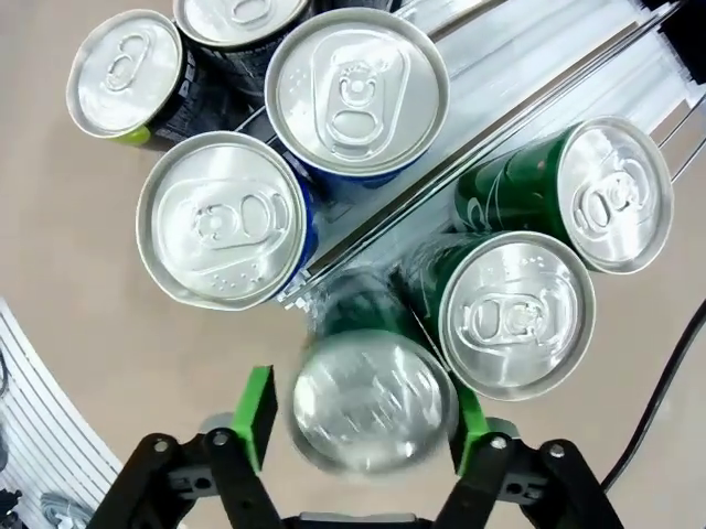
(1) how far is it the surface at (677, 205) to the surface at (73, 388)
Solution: 20.7 inches
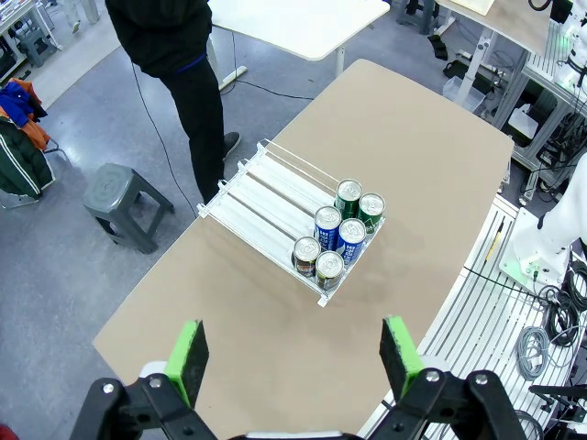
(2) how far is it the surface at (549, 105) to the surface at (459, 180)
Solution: 66.7 inches
